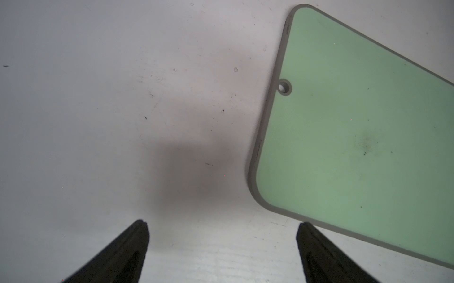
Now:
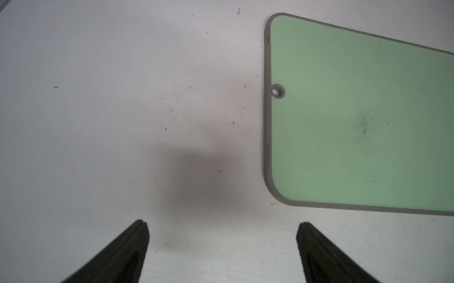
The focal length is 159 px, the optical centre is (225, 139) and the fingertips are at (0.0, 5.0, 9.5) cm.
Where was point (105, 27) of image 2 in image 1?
out of view
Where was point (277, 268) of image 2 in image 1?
[267, 261]
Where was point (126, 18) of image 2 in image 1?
out of view
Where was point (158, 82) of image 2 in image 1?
[135, 62]
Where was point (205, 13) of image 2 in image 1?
out of view
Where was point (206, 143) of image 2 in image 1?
[192, 134]
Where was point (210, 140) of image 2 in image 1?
[197, 131]
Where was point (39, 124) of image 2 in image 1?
out of view
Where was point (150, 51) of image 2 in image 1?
[125, 24]
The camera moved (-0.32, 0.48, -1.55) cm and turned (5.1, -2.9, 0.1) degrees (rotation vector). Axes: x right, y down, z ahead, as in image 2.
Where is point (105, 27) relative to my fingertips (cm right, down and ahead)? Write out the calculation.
Same point in image 1: out of view, so can't triangulate
Estimated depth ≈ 18.2 cm
Right of the camera ≈ -13.8 cm
Down from the camera ≈ -12.0 cm
From the fingertips = (right, down, depth) − fingertips = (-13.8, -12.0, 18.2) − (0.0, 5.0, 9.5) = (-13.8, -17.0, 8.7) cm
If I closed now, would that point be between the fingertips? no
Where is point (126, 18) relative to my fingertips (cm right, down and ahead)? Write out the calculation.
Same point in image 1: out of view, so can't triangulate
Estimated depth ≈ 18.9 cm
Right of the camera ≈ -11.8 cm
Down from the camera ≈ -13.5 cm
From the fingertips = (right, down, depth) − fingertips = (-11.8, -13.5, 18.9) − (0.0, 5.0, 9.5) = (-11.8, -18.5, 9.4) cm
If I closed now, would that point be between the fingertips? no
